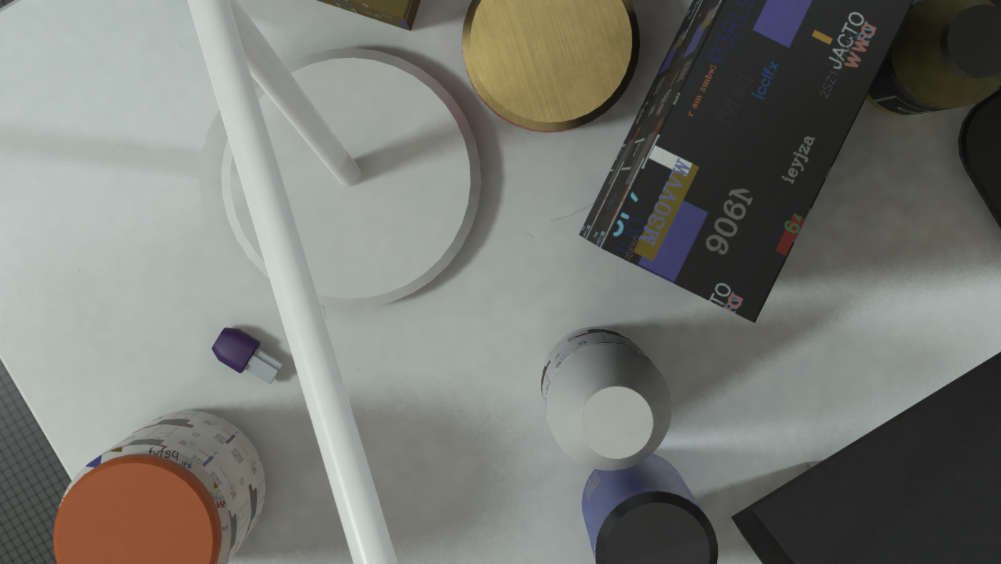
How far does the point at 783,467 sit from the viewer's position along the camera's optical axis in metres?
0.943

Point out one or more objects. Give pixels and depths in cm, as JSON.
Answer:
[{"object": "jar", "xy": [164, 496], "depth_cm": 79.4}, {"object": "bottle", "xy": [941, 59], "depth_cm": 80.1}]

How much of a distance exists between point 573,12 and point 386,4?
0.094 m

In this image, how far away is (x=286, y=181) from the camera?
0.917m

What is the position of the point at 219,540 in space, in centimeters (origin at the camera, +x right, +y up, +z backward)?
(-11.9, -10.9, -80.2)

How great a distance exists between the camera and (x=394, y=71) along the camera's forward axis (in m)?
0.915

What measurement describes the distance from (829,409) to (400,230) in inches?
9.10

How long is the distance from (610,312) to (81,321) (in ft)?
0.862

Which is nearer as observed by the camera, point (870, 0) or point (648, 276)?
point (870, 0)

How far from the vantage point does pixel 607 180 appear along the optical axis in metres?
0.916

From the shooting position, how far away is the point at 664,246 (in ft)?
2.406

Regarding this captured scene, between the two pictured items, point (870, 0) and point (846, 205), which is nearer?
point (870, 0)

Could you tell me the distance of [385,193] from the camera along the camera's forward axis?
91.8 centimetres

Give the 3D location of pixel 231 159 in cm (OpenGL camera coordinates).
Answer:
(-13.1, 5.9, -91.7)

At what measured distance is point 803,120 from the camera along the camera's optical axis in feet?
2.398

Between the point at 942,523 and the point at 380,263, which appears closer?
the point at 942,523

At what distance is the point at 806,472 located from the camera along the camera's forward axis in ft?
2.614

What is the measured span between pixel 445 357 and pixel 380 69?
0.479ft
